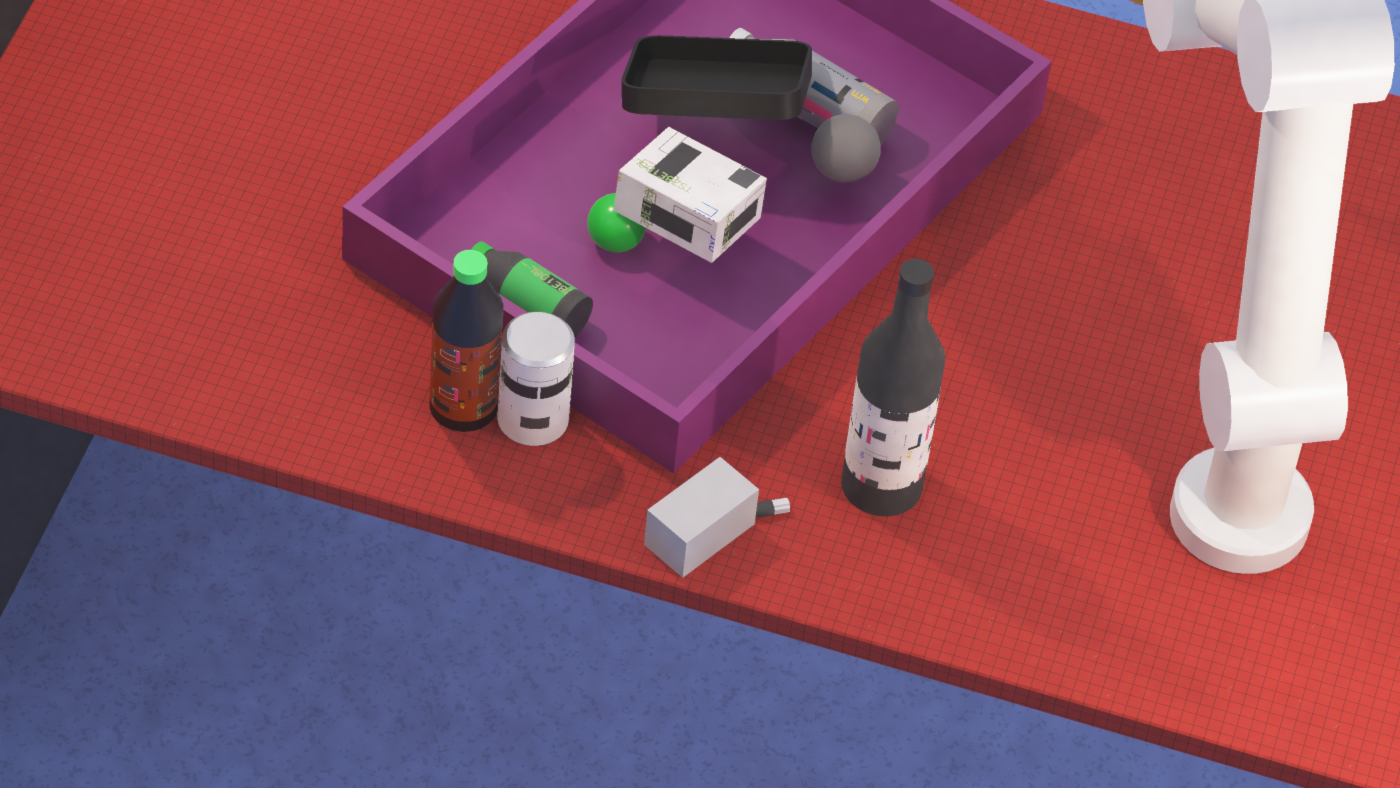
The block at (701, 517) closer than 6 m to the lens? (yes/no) yes
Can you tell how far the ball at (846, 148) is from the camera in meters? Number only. 4.37
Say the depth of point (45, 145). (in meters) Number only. 4.41
